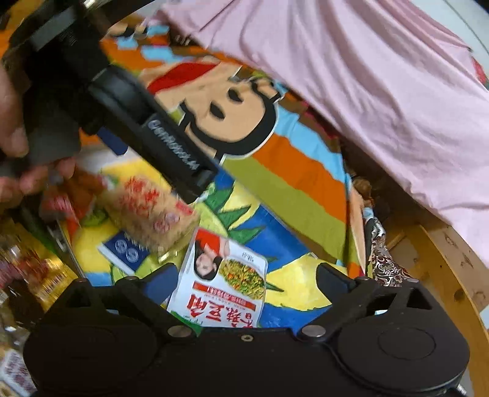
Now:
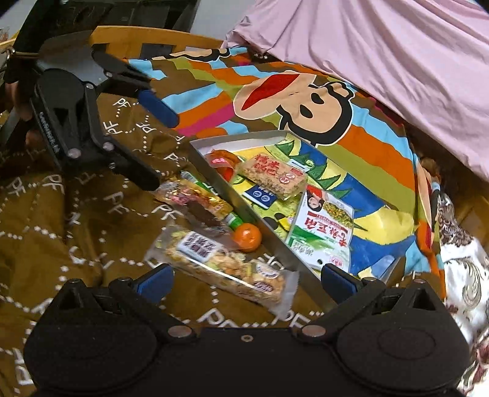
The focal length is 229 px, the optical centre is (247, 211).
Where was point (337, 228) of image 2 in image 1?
[239, 306]
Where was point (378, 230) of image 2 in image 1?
[298, 288]
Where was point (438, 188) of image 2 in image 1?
[372, 217]
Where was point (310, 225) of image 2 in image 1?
[195, 309]
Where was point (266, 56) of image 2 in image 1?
[188, 41]
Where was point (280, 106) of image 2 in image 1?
[184, 101]
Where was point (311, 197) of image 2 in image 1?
[202, 253]
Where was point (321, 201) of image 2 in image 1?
[217, 259]
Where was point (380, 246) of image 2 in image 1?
[301, 313]
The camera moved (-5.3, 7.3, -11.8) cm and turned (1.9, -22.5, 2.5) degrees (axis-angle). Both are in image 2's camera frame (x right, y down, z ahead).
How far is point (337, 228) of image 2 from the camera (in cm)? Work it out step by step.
Same point in image 1: (239, 306)
Lens distortion: too large to triangulate
Depth by eye ≈ 31.0 cm
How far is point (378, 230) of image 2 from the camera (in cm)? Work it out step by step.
Same point in image 1: (298, 288)
Lens distortion: too large to triangulate
Depth by eye ≈ 35.3 cm
